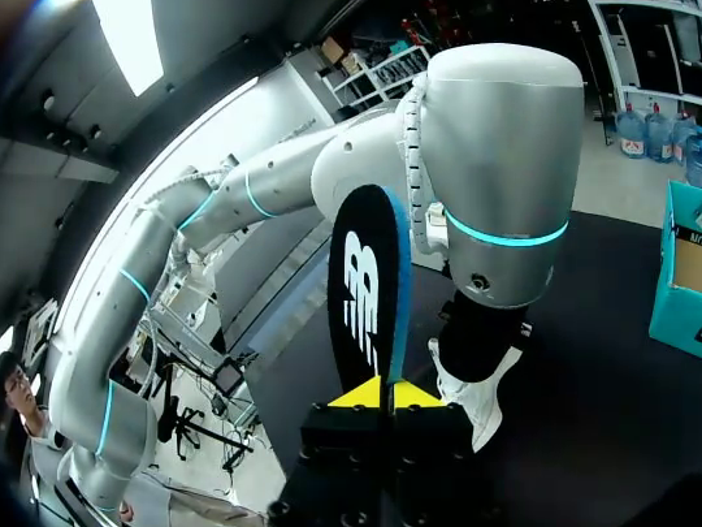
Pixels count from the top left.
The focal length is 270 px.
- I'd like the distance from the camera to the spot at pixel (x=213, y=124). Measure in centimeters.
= 372.7
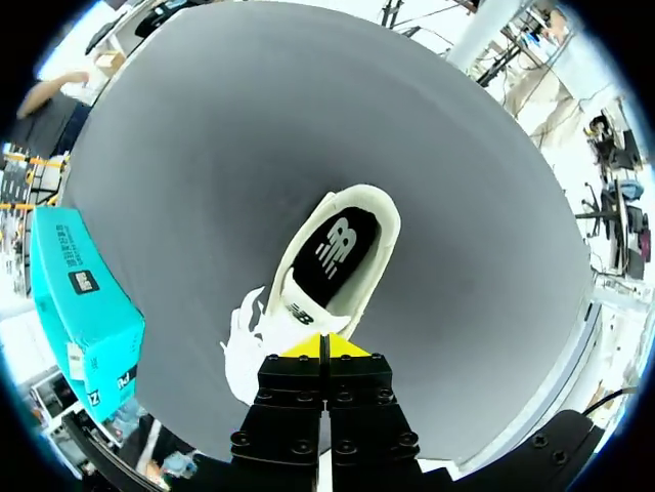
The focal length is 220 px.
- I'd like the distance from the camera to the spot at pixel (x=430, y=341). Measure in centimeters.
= 25.8
